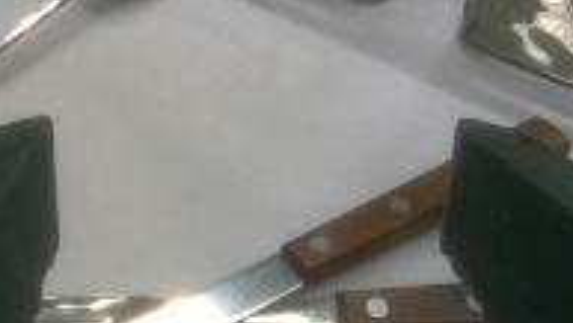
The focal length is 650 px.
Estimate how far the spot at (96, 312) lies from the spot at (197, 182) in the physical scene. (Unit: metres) 0.06 m
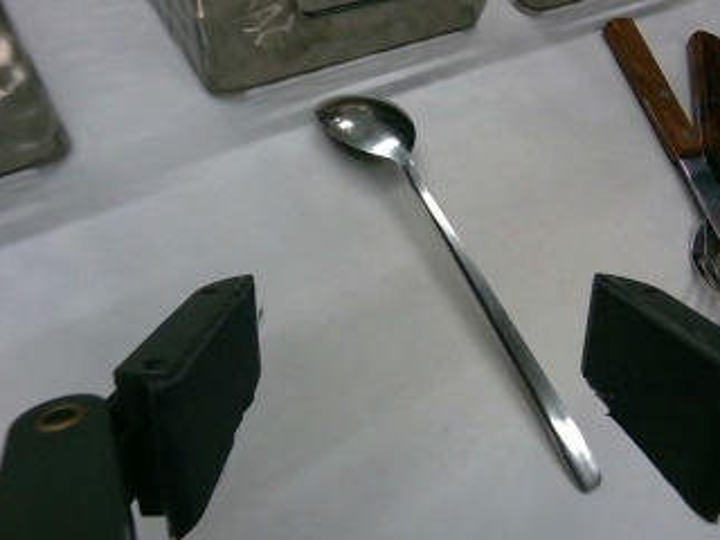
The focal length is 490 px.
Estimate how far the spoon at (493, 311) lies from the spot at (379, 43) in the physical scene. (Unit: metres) 0.14 m
